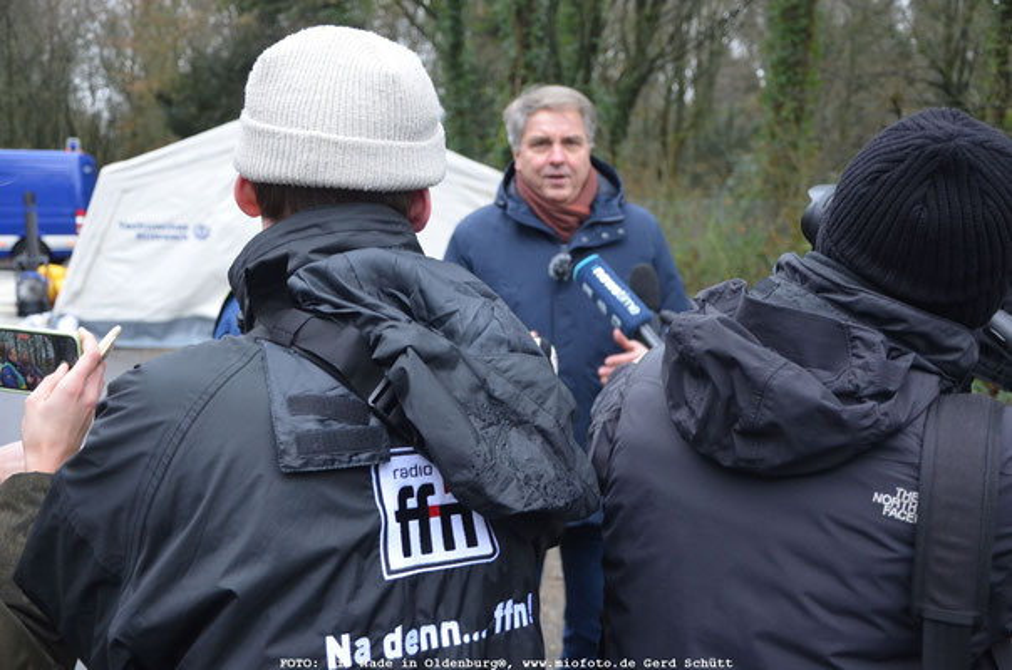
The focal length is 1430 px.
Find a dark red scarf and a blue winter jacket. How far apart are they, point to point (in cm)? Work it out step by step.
Dark red scarf: pixel (560, 210), depth ≈ 279.3 cm
Blue winter jacket: pixel (563, 302), depth ≈ 275.9 cm
Offset in the image plane ≈ 18.1 cm
Depth offset = 279.3 - 275.9 = 3.4 cm
Straight-line distance = √(offset in the image plane² + depth offset²) = √(18.1² + 3.4²) = 18.4 cm
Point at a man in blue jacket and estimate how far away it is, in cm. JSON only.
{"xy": [542, 292], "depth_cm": 276.8}
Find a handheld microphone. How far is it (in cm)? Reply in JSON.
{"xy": [615, 300], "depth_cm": 249.7}
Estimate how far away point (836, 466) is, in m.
1.757
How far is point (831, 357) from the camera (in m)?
1.763
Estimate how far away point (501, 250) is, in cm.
279.7
